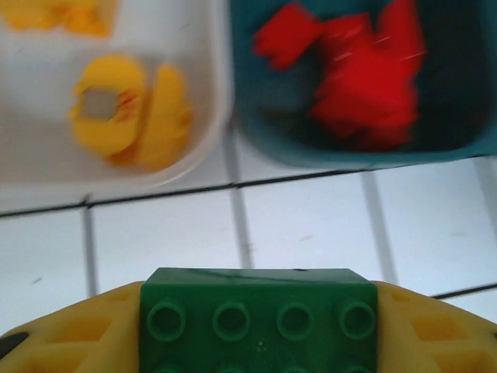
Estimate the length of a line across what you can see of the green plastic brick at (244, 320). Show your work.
Real size ≈ 4.8 cm
Endpoints: (140, 320), (376, 320)
Apparent size = 376 − 140 = 236 px
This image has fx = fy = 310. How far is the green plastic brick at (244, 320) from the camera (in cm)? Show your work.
Depth = focal length × real size ÷ apparent size = 310 × 4.8 ÷ 236 = 6.3 cm
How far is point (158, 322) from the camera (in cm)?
6.5
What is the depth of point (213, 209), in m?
0.210
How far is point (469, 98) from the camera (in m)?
0.196
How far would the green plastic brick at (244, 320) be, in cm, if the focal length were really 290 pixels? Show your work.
Depth = focal length × real size ÷ apparent size = 290 × 4.8 ÷ 236 = 5.9 cm
